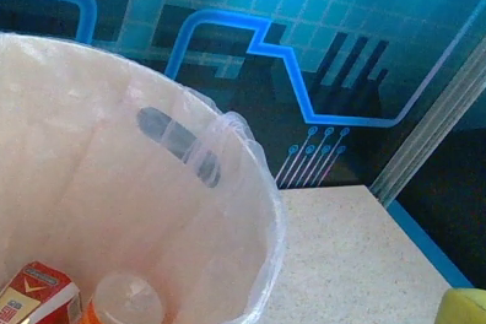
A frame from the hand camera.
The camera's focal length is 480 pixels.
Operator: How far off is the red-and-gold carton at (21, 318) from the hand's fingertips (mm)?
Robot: The gap is 371 mm.
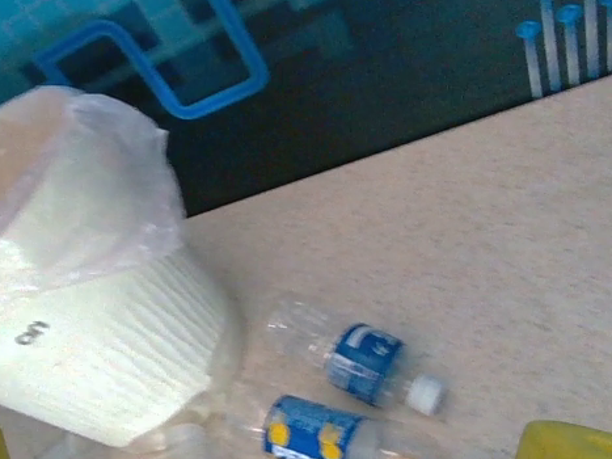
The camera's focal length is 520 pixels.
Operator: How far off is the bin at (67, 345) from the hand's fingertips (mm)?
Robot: The gap is 324 mm.
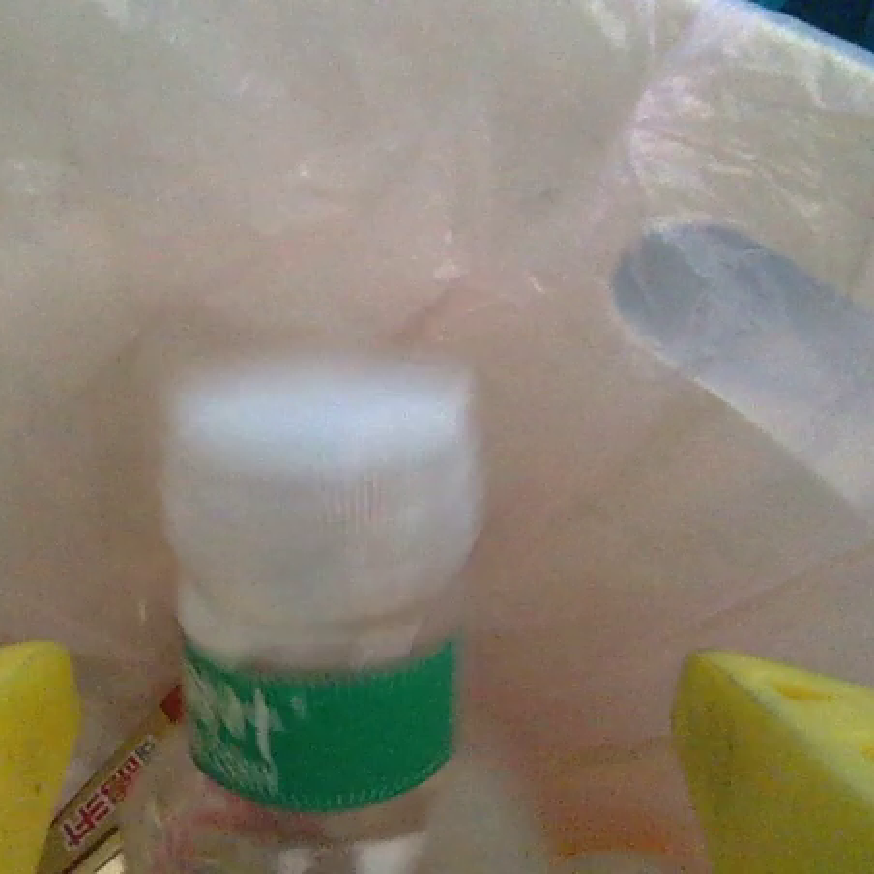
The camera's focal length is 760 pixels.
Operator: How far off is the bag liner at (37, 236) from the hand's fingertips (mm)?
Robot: The gap is 83 mm.
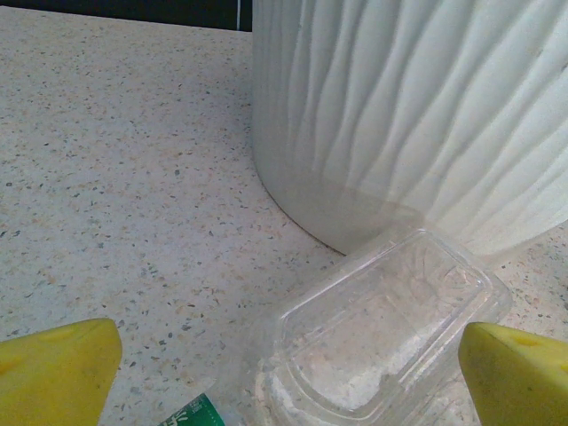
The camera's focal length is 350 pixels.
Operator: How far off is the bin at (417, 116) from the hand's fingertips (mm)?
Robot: The gap is 91 mm.
